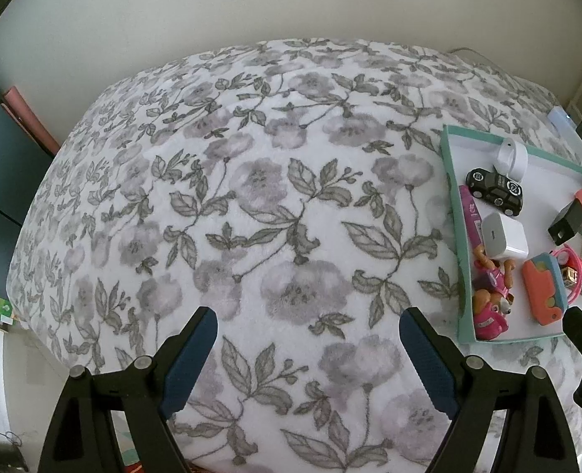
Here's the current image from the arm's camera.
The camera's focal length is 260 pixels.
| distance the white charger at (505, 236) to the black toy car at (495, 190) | 64 millimetres |
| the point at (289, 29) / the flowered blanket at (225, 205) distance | 446 millimetres |
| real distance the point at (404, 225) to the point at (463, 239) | 60 millimetres |
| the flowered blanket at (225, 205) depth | 269 millimetres |
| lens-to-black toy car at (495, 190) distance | 195 millimetres |
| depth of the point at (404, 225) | 225 millimetres |
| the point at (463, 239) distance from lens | 185 millimetres |
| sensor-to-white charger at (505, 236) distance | 160 millimetres |
